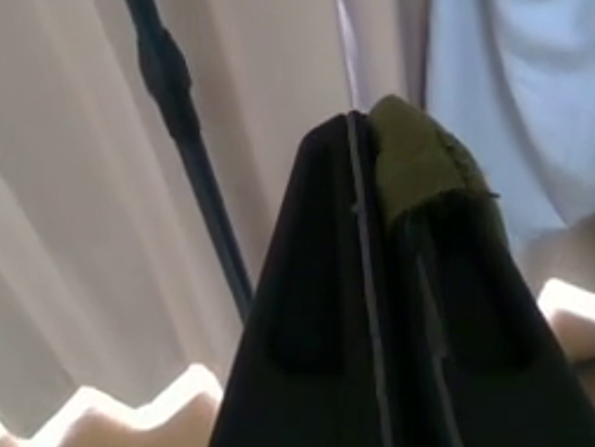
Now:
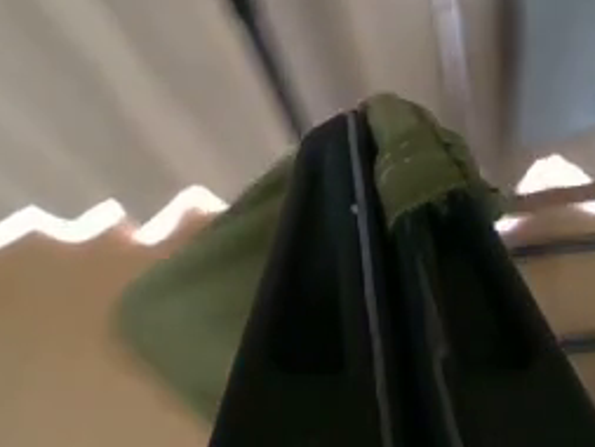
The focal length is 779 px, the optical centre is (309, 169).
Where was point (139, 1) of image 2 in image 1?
[41, 159]
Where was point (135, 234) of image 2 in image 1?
out of view
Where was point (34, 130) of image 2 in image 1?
out of view
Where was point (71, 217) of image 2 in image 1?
out of view
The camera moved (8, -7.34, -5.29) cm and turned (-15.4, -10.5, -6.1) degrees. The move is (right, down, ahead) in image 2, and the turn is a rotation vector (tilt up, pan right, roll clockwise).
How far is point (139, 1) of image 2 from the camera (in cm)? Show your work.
Match in image 1: (41, 159)
Lens distortion: small
Without the rotation = (41, 159) rotated by (15.4, 10.5, 6.1) degrees = (199, -73)
Disparity in y = -73 − 1 = -74 px
Pixels from centre = -73 − 169 = -242 px
Depth = (focal length × move down − pixels from centre × move ahead) ÷ disparity = (779 × (-7.34) − (-242) × (-5.29)) ÷ (-74) = (-5717.86 − 1280.18) ÷ (-74) = -6998.04 ÷ (-74) = 94.6 cm
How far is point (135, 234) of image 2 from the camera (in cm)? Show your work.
Match in image 1: out of view, so can't triangulate
Depth ≈ 151.8 cm
